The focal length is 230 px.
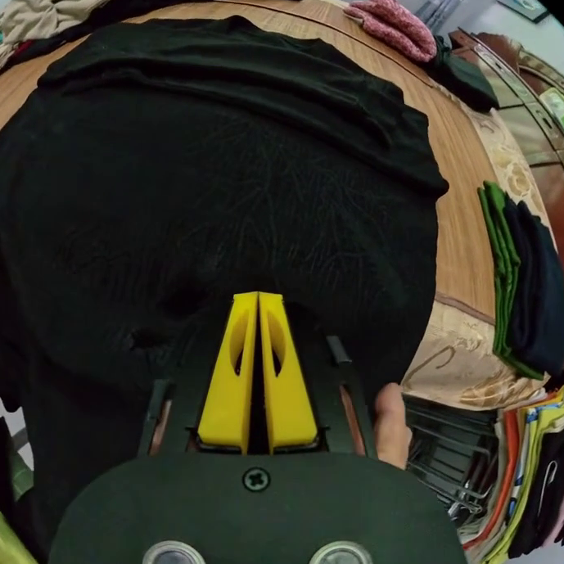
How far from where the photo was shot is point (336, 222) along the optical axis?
0.217 meters

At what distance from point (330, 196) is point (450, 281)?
0.673 feet

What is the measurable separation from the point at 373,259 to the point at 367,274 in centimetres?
1.8

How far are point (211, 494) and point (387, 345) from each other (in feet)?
0.690

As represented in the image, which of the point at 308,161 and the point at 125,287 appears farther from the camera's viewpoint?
the point at 308,161

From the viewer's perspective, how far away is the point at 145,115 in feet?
0.617

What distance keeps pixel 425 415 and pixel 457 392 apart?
31.6 cm

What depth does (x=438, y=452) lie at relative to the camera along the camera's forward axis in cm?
67.1

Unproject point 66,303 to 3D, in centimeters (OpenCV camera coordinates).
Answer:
(-17.7, 1.3, 13.5)

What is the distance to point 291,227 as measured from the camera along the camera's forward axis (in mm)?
202

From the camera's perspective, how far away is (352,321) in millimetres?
200

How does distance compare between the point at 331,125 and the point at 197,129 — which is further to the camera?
the point at 331,125

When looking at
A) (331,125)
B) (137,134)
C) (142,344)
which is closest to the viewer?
(142,344)

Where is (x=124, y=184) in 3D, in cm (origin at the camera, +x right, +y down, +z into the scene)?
(-14.1, -9.3, 16.8)

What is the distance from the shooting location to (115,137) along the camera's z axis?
174mm

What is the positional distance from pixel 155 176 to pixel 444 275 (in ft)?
1.158

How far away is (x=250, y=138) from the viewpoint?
0.215m

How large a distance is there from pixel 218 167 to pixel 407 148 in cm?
27.0

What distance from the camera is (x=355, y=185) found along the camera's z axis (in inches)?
9.44

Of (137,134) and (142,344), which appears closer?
(142,344)

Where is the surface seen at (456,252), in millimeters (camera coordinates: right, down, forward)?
(264, -50, 290)

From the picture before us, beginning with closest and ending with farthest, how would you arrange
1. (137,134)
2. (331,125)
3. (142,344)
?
(142,344), (137,134), (331,125)

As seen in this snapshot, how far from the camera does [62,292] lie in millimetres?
135
